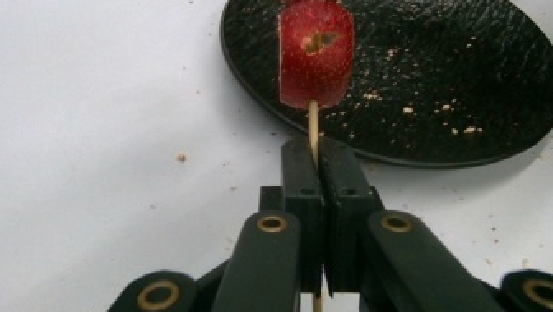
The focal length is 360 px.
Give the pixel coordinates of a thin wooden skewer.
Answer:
(313, 125)

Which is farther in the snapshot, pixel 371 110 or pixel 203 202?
pixel 371 110

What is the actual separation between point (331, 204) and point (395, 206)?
0.111 meters

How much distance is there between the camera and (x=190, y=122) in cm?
19.8

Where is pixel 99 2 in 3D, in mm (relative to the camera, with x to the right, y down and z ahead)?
(-131, -114, 260)

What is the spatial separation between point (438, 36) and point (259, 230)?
232 millimetres

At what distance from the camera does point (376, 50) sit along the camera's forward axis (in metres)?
0.231

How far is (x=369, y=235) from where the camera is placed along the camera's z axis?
0.066 metres

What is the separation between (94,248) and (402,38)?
221 millimetres

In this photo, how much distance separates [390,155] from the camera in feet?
0.541

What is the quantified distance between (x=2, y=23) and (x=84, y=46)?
0.065m

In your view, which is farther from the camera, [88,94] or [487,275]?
[88,94]

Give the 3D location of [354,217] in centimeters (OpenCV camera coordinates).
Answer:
(1.6, 1.2, 7.2)

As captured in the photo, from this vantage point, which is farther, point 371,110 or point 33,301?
point 371,110

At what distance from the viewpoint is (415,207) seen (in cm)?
17.5

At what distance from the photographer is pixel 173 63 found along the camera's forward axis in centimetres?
22.5

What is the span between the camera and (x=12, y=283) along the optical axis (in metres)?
0.144

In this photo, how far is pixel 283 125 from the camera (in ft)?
0.657
